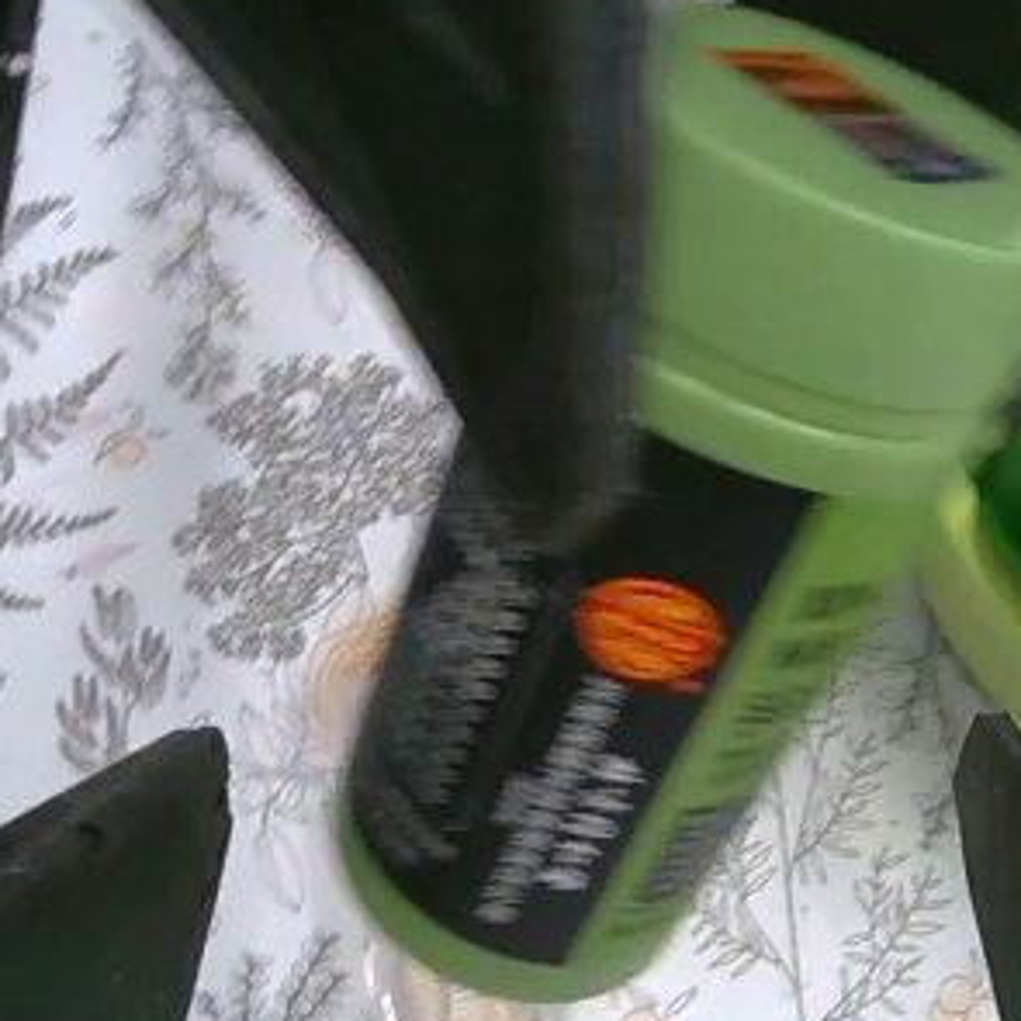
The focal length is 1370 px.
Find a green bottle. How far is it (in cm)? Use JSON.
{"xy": [870, 250], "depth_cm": 10.4}
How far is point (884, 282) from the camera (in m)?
0.105
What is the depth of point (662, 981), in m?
0.317
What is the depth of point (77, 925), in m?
0.109
